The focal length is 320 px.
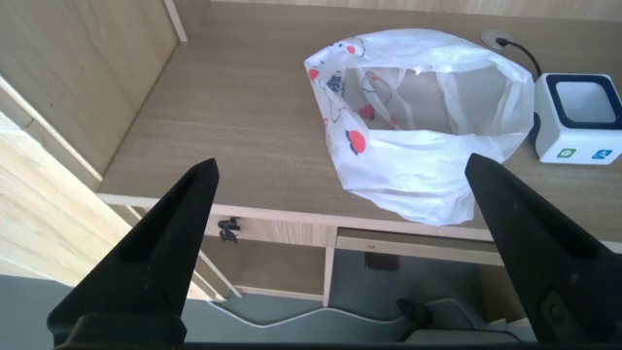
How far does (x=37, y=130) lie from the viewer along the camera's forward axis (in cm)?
33.4

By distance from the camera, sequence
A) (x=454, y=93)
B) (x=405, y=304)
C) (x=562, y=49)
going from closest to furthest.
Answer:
(x=454, y=93), (x=562, y=49), (x=405, y=304)

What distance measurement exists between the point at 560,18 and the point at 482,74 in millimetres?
314

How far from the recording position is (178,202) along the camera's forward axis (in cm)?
9.8

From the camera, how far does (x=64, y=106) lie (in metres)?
0.356

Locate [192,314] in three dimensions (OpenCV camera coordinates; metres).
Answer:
(-0.349, 0.394, 0.986)

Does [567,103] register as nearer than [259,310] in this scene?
Yes

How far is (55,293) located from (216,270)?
67.7 centimetres

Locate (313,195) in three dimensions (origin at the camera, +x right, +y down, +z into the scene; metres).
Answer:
(0.006, 0.015, 0.400)

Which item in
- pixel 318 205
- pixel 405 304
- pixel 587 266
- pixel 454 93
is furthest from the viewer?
pixel 405 304

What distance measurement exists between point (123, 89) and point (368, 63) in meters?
0.345

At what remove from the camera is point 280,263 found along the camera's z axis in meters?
0.935

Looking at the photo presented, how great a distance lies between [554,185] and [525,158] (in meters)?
0.047

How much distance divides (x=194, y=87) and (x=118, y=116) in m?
0.122

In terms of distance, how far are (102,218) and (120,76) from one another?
212mm

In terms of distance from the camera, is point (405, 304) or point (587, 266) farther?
point (405, 304)

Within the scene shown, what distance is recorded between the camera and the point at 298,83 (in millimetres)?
514

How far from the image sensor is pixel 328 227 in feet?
1.470

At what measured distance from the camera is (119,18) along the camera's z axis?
0.423 m

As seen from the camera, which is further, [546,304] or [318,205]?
[318,205]

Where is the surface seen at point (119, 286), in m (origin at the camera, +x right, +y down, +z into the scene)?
(-0.043, 0.023, 0.075)

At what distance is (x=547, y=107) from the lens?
16.04 inches

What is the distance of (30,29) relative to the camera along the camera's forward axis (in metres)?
0.311
